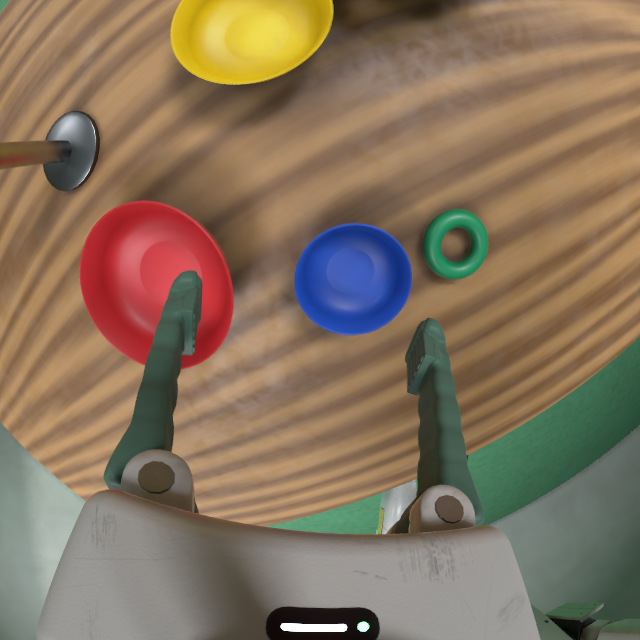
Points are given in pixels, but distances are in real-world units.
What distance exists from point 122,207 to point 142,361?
0.150m

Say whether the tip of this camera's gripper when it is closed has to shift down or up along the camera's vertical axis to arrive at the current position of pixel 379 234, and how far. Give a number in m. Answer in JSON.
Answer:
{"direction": "up", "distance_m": 0.069}

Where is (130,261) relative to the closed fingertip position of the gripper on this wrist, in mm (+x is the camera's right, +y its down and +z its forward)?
(-185, -58, 91)

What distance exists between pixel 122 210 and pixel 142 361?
0.146 m

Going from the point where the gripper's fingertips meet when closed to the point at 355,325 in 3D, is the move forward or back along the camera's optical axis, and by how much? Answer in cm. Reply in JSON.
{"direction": "forward", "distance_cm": 10.6}

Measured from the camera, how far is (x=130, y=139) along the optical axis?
8.76 inches

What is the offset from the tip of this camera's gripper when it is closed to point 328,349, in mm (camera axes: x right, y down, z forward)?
(15, 33, 151)

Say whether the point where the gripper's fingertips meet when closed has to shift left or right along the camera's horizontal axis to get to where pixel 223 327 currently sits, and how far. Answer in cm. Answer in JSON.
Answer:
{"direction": "left", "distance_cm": 7.9}

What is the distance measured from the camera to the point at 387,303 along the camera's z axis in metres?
0.281

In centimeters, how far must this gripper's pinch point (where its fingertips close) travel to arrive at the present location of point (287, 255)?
12.3

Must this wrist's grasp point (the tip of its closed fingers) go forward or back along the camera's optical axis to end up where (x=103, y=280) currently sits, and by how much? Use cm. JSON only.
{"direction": "forward", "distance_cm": 7.9}

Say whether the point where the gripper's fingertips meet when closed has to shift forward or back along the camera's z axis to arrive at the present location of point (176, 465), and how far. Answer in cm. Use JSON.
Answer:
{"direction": "back", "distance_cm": 11.2}

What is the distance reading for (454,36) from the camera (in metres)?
0.181

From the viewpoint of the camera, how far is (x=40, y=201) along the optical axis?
9.36 inches

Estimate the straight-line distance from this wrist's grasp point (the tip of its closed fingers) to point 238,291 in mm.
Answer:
144

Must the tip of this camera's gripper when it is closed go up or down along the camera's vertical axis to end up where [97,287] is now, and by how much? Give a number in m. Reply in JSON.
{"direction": "up", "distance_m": 0.031}

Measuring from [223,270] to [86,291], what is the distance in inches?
5.61

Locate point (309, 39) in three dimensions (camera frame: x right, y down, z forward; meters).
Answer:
(-0.009, -0.231, 0.179)

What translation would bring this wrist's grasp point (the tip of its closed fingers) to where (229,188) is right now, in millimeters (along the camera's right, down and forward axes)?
(-75, -117, 75)

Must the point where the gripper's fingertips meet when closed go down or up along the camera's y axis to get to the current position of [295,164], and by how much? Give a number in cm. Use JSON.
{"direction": "up", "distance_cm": 13.4}
